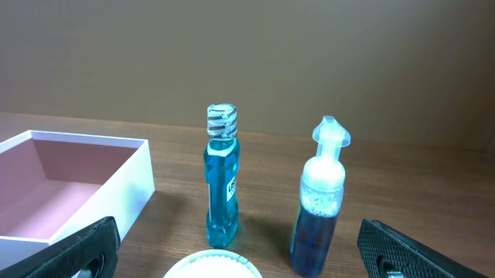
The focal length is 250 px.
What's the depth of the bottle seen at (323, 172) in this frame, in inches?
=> 9.7
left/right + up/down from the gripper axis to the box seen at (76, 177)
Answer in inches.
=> left 11.0 / down 6.2
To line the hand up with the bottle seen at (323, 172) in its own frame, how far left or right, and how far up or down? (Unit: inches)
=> right 3.0 / down 2.4
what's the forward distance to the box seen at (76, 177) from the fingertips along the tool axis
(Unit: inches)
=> 10.7
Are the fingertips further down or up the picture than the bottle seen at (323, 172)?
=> down
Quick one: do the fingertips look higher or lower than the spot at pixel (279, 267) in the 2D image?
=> higher
